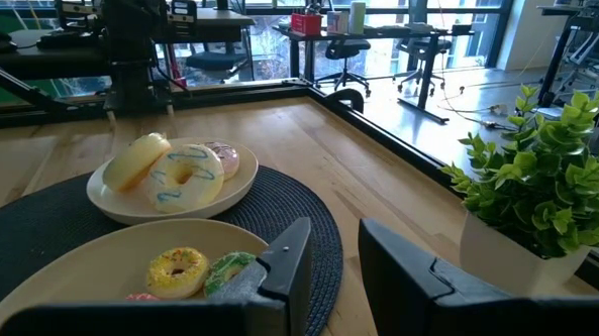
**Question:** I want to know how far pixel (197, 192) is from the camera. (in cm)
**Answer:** About 34.8 cm.

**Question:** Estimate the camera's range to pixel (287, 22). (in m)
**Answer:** Estimated at 2.824 m.

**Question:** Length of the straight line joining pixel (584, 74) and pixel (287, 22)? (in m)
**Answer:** 2.873 m

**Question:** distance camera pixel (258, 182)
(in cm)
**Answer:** 43.1 cm, roughly.

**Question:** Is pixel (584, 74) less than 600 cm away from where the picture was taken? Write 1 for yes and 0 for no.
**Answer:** 1

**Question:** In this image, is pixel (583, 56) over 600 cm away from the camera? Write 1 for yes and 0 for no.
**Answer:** 0

